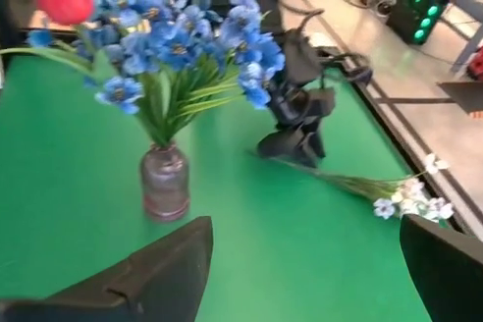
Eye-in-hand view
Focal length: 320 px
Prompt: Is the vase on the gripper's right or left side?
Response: left

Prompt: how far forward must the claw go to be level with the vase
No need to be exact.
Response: 0.27 m

